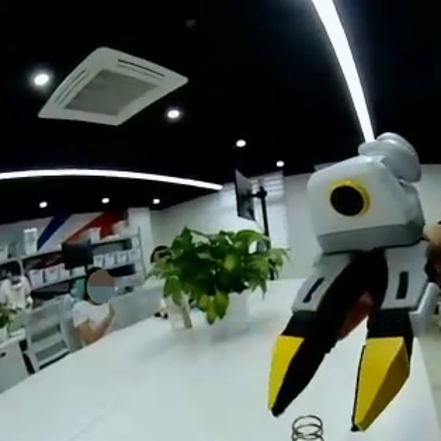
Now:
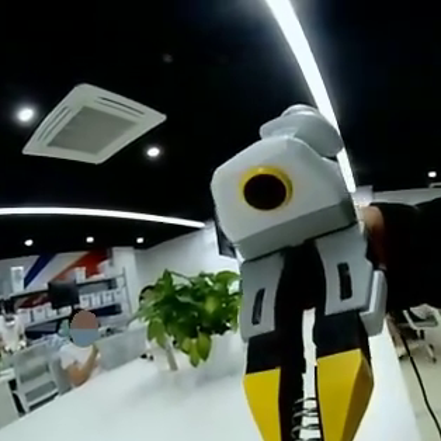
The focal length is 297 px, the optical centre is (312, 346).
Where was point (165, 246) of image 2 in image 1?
[181, 207]
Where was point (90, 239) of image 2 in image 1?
[106, 200]
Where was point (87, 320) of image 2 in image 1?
[104, 279]
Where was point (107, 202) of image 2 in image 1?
[124, 164]
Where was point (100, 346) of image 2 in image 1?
[114, 304]
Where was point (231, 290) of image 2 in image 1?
[251, 249]
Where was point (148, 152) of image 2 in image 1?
[168, 114]
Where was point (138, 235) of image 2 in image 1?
[154, 196]
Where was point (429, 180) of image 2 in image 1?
out of view
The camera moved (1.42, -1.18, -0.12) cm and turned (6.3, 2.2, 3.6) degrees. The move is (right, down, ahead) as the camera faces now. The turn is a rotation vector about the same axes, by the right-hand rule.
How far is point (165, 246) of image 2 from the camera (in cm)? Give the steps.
In image 1: (181, 207)
Lens distortion: too large to triangulate
Depth ≈ 593.5 cm
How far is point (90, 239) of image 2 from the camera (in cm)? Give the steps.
In image 1: (106, 200)
Lens distortion: too large to triangulate
Depth ≈ 467.3 cm
